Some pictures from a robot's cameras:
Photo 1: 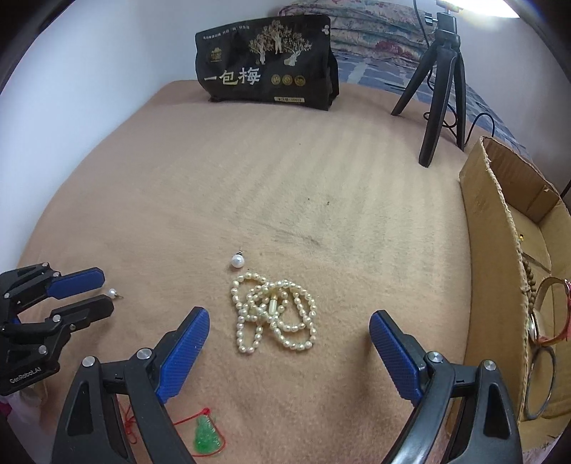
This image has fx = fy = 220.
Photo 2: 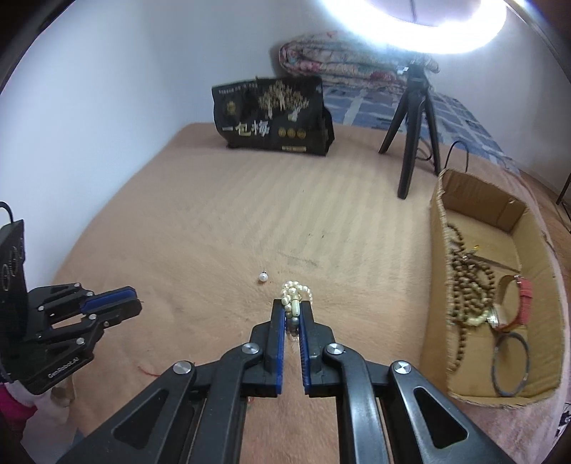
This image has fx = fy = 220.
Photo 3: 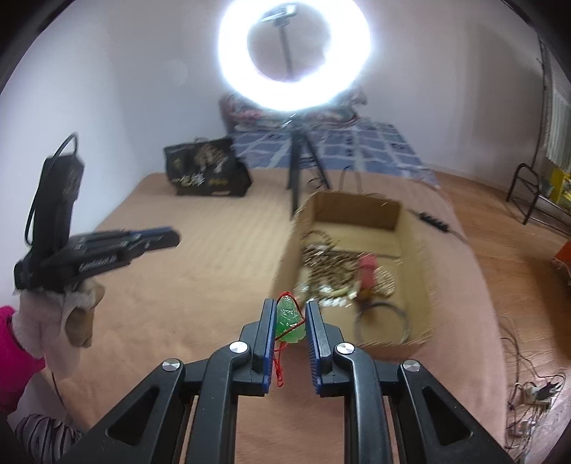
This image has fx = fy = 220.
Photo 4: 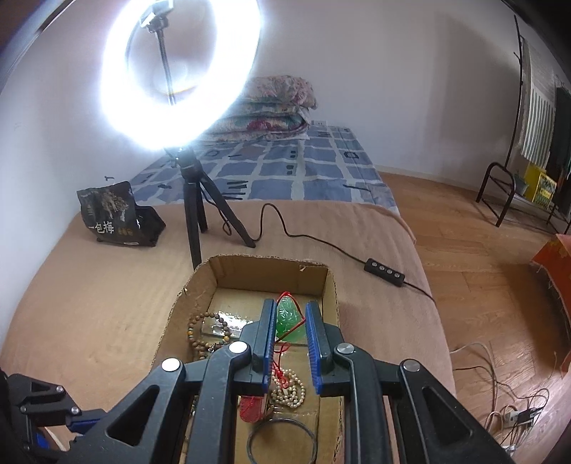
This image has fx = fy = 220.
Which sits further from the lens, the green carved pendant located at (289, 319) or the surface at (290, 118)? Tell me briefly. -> It's the surface at (290, 118).
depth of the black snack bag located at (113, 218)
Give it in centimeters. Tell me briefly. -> I'd say 35.9 centimetres.
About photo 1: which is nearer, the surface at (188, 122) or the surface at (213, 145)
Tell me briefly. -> The surface at (213, 145) is nearer the lens.
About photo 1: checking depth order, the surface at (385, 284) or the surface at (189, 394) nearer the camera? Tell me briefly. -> I'd say the surface at (189, 394).
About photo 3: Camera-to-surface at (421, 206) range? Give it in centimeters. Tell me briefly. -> It's roughly 43.5 centimetres from the lens.
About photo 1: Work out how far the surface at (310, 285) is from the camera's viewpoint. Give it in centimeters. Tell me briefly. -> Close to 13.5 centimetres.
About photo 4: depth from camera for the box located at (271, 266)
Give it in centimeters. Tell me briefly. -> Depth: 27.6 centimetres.
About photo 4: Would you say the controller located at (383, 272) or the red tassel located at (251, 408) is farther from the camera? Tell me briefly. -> I'd go with the controller.
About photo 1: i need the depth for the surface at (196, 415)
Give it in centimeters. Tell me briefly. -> 9.5 centimetres.
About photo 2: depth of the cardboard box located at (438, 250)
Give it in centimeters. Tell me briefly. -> It's 17.9 centimetres away.
